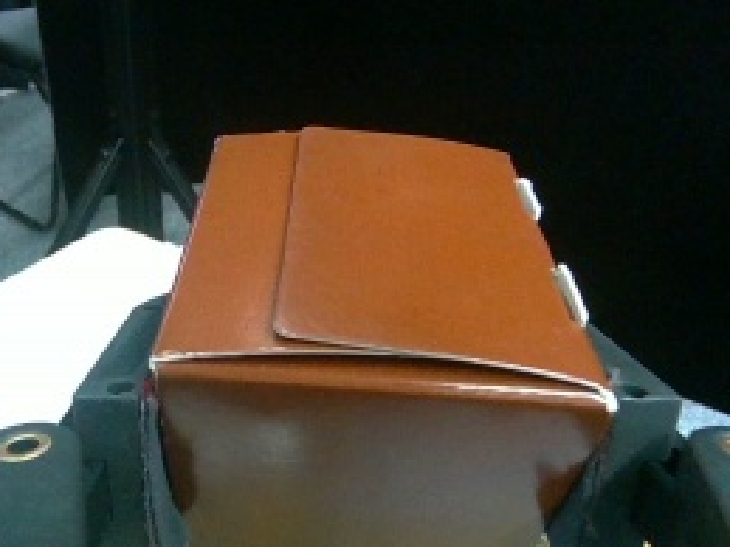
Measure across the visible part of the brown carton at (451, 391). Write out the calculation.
Real size ≈ 5.4 cm
Opposite edges: (159, 391), (610, 391)
Size in the image = 610 - 159 = 451 px
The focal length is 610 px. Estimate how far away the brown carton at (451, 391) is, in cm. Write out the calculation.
Depth = focal length · real size / size in the image = 610 · 5.4 / 451 = 7.3 cm
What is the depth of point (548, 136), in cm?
101.4
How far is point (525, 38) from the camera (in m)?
0.960
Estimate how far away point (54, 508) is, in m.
0.062
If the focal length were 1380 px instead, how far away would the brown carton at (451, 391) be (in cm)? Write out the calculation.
Depth = focal length · real size / size in the image = 1380 · 5.4 / 451 = 16.5 cm
